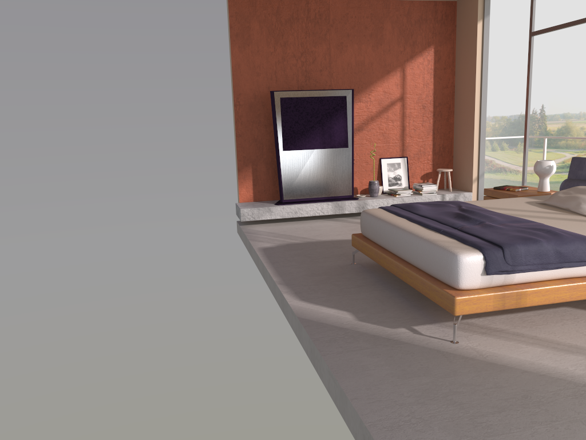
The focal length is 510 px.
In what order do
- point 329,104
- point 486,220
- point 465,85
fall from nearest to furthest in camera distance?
point 486,220 → point 329,104 → point 465,85

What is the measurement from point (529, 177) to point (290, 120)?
62.1 feet

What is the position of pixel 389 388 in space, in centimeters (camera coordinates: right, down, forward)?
(52, 90, 272)

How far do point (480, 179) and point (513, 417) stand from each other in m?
5.78

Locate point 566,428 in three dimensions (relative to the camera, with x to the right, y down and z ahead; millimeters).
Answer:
(1250, 952, 2316)

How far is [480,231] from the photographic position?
3654mm

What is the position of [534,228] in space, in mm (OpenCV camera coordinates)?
(1727, 63, 3625)

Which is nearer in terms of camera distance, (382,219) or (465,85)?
(382,219)

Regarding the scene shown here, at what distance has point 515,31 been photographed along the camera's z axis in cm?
2193

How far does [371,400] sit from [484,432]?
22.0 inches

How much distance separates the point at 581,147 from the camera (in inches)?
851

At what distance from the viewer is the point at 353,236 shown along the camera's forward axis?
5001 millimetres

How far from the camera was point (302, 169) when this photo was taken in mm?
7205

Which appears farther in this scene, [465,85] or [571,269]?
[465,85]

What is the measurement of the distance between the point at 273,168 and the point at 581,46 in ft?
63.0

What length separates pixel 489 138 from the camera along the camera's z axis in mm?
7632

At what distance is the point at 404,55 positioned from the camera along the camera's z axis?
25.3 ft

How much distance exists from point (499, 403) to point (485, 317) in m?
1.16

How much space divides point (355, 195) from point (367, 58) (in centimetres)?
207

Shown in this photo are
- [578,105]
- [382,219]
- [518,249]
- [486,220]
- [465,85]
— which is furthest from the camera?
[578,105]

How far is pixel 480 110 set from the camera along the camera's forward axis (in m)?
7.51

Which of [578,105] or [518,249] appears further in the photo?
[578,105]

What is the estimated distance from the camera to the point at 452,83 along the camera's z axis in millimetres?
7963
